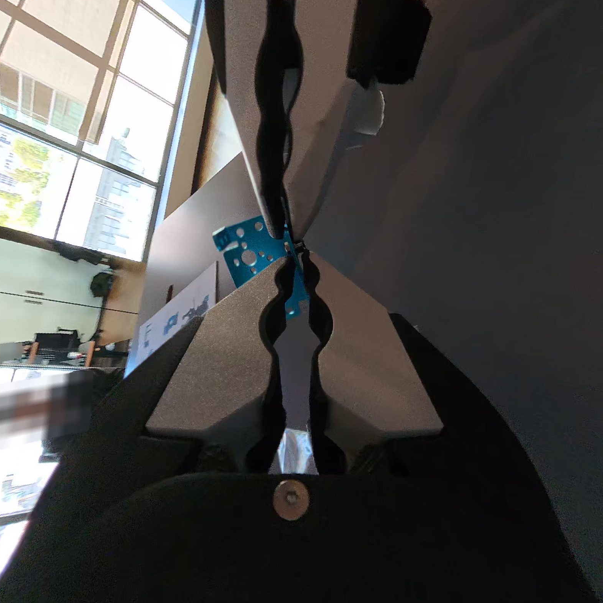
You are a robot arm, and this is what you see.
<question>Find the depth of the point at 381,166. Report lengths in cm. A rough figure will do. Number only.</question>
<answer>21</answer>
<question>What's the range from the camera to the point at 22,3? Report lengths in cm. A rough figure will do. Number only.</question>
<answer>293</answer>
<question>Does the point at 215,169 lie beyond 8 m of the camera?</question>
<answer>no</answer>
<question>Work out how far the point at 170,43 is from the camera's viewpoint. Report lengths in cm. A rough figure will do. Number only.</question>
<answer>401</answer>
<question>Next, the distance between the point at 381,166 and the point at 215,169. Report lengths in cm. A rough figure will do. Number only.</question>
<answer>360</answer>
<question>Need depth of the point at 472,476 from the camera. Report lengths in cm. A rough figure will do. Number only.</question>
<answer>6</answer>
